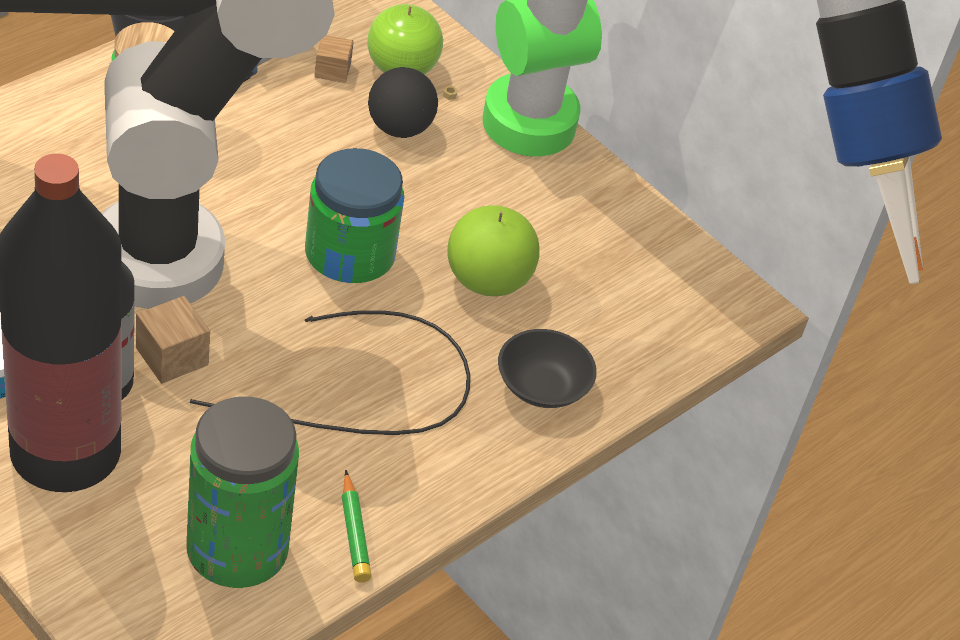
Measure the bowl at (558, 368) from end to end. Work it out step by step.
True size ≈ 8.3 cm
Opposite edges: (499, 368), (595, 368)
Size in the image = 595 - 499 = 96 px
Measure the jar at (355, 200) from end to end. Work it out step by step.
True size ≈ 11.9 cm
Opposite edges: (348, 282), (361, 148)
Size in the image = √((361 - 348)² + (282 - 148)²) = 135 px
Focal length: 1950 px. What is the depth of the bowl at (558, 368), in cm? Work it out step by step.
Distance = focal length × true size / size in the image = 1950 × 8.3 / 96 = 168.6 cm
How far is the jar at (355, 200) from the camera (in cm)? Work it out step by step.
Distance = focal length × true size / size in the image = 1950 × 11.9 / 135 = 171.9 cm
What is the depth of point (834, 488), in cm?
281.6
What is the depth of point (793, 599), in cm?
267.3
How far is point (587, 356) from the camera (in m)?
1.679
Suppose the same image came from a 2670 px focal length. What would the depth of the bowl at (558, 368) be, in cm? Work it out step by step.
Distance = focal length × true size / size in the image = 2670 × 8.3 / 96 = 230.8 cm
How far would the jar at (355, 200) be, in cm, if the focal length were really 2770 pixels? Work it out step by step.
Distance = focal length × true size / size in the image = 2770 × 11.9 / 135 = 244.2 cm
